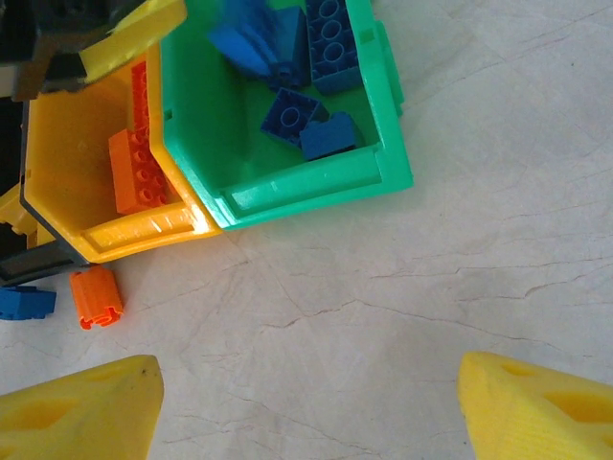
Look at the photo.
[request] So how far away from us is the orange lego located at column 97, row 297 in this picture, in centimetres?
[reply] 29.1 centimetres
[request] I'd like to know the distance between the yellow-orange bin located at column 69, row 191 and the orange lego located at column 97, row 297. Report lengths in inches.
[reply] 3.3 inches
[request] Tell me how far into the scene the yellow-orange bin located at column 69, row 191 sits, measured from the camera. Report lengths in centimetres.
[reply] 26.8 centimetres
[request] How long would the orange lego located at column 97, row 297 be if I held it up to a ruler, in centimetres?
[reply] 4.6 centimetres
